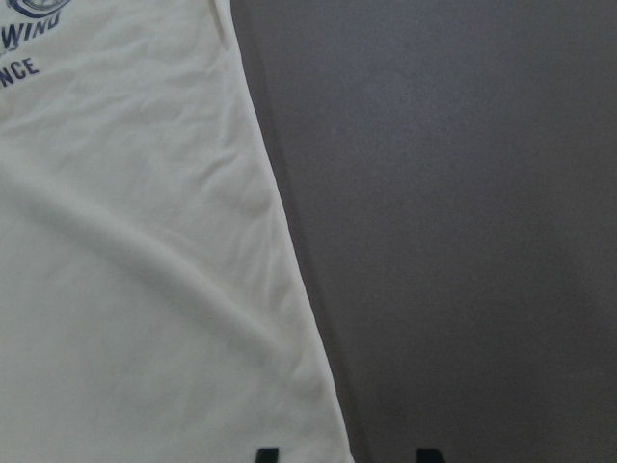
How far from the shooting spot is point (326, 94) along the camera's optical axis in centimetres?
22.8

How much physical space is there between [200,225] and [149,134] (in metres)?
0.06

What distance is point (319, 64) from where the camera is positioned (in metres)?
0.24

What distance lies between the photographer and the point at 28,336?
0.19 metres

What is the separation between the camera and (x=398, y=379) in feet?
0.57

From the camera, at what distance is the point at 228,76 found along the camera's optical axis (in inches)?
9.33

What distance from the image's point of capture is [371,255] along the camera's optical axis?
0.638ft

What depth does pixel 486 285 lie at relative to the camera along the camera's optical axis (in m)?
0.18

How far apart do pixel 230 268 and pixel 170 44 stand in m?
0.14

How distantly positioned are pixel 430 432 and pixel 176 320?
110 millimetres

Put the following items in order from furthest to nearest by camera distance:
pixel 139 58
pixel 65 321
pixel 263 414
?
1. pixel 139 58
2. pixel 65 321
3. pixel 263 414

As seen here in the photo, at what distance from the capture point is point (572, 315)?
17.7cm

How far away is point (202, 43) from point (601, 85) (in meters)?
0.21

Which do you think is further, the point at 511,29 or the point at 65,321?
the point at 511,29

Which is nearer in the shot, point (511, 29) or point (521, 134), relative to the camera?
point (521, 134)

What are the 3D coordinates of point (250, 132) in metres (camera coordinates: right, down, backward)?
(-0.030, -0.049, -0.222)

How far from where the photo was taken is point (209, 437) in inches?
6.70

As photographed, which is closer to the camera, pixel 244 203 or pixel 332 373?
pixel 332 373

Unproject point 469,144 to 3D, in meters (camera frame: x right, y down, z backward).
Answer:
(0.075, -0.041, -0.210)

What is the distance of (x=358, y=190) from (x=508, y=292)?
0.254ft

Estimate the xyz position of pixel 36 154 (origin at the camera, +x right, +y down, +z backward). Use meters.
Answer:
(-0.139, -0.038, -0.226)

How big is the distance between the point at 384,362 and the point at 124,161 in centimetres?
15.5

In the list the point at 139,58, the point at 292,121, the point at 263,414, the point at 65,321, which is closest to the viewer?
the point at 263,414
